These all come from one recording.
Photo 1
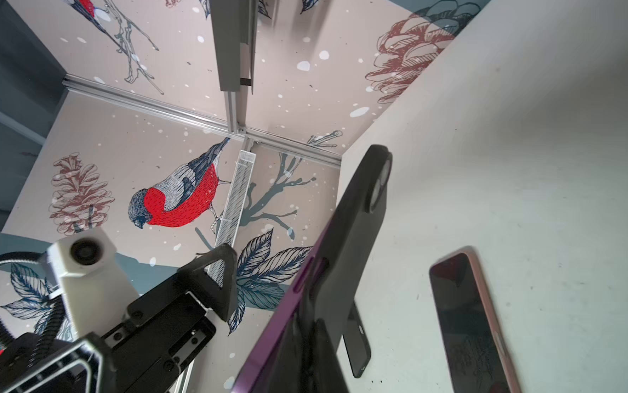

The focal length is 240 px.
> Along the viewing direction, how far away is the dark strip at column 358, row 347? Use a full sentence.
Looking through the camera, the dark strip at column 358, row 347 is about 0.499 m away.
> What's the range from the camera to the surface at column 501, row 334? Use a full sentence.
From the viewpoint of this photo, the surface at column 501, row 334 is 0.257 m away.
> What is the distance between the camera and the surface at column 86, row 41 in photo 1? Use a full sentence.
Along the camera's viewing axis, the surface at column 86, row 41 in photo 1 is 0.606 m out.
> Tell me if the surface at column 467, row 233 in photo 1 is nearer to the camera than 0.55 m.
Yes.
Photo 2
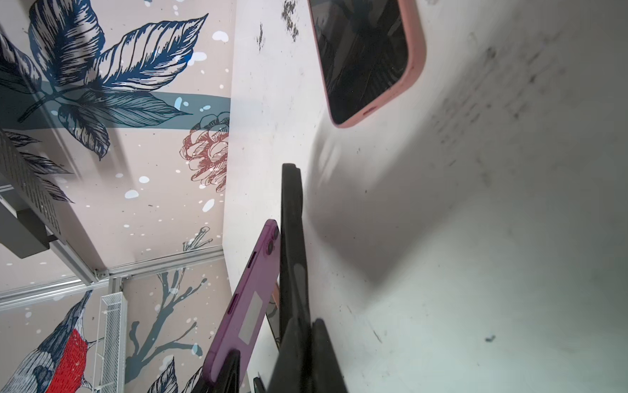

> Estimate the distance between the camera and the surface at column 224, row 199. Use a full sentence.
Looking through the camera, the surface at column 224, row 199 is about 0.758 m away.
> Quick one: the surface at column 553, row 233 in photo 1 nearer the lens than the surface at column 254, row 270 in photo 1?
Yes.
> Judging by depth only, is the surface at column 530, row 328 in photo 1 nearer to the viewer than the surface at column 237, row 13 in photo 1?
Yes.
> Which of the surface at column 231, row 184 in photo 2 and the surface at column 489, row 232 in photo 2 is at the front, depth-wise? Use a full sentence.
Of the surface at column 231, row 184 in photo 2 and the surface at column 489, row 232 in photo 2, the lower depth value goes to the surface at column 489, row 232 in photo 2.
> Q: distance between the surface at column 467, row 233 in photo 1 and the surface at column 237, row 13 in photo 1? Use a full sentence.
The segment joining the surface at column 467, row 233 in photo 1 and the surface at column 237, row 13 in photo 1 has a length of 0.398 m.
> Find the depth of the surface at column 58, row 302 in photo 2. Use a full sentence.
In camera coordinates, the surface at column 58, row 302 in photo 2 has a depth of 0.724 m.
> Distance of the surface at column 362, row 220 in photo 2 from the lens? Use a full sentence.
From where the picture was taken, the surface at column 362, row 220 in photo 2 is about 0.172 m away.
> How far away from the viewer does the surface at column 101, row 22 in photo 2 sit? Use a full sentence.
The surface at column 101, row 22 in photo 2 is at a depth of 0.358 m.
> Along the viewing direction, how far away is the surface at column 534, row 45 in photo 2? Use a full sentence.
The surface at column 534, row 45 in photo 2 has a depth from the camera of 0.083 m.
